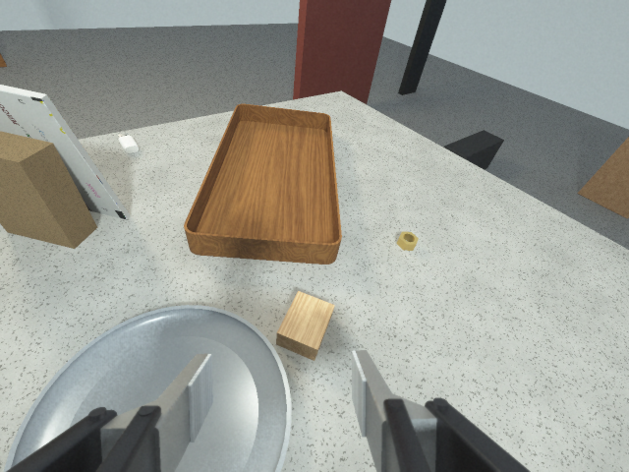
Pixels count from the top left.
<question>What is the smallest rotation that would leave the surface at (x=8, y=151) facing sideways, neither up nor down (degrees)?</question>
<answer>90</answer>
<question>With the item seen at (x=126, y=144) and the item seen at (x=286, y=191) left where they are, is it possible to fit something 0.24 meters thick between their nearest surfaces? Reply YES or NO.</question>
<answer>NO.</answer>
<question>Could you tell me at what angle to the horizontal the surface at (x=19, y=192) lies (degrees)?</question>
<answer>90</answer>
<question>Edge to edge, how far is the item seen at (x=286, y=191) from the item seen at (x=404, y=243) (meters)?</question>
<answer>0.07</answer>
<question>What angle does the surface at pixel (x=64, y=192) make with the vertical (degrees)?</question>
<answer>0</answer>
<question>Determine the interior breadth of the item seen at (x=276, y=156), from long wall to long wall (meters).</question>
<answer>0.14</answer>
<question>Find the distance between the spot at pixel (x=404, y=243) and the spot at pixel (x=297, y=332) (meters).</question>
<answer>0.16</answer>
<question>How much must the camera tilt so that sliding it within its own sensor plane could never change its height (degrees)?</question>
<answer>45</answer>
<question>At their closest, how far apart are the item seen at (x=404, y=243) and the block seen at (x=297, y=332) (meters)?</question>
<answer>0.12</answer>
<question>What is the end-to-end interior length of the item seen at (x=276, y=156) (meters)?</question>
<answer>0.29</answer>
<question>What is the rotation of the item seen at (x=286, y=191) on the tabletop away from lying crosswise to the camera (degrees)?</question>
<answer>90</answer>
